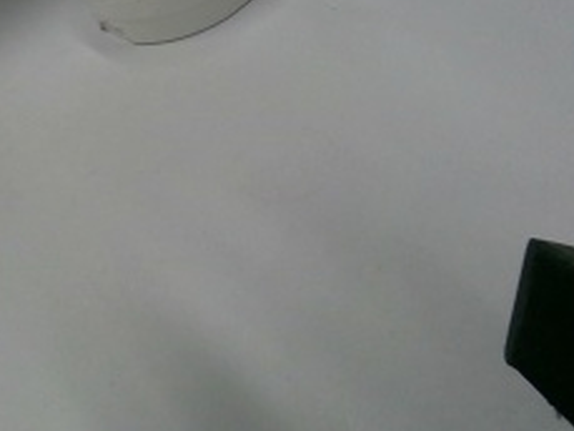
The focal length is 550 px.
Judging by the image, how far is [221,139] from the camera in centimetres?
22.3

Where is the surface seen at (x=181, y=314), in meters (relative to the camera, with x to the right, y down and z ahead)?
(-0.035, 0.032, 0.176)

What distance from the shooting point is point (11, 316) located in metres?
0.184

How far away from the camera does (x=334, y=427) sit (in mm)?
149

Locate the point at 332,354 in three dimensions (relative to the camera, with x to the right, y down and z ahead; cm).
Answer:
(1.2, 4.0, 16.1)

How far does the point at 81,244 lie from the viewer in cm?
19.9

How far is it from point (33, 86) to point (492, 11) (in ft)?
0.720

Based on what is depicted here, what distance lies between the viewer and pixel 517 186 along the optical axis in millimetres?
188

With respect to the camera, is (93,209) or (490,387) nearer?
(490,387)

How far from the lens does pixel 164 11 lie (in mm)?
257

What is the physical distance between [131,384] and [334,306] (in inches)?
2.62

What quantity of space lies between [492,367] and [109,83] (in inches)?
8.09

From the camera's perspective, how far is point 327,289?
0.571 ft

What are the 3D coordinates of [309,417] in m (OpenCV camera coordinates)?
(0.005, 0.055, 0.151)

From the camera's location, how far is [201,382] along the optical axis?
0.527 ft

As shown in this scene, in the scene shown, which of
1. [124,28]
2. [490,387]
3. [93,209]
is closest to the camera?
[490,387]

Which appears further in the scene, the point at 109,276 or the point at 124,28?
the point at 124,28

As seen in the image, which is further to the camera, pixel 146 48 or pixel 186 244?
pixel 146 48

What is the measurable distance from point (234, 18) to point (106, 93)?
7.6cm

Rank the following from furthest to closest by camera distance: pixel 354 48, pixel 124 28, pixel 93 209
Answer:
pixel 124 28
pixel 354 48
pixel 93 209

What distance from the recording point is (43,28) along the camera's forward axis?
0.306 m

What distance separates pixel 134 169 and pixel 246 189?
52mm

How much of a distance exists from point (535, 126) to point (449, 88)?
3.3cm
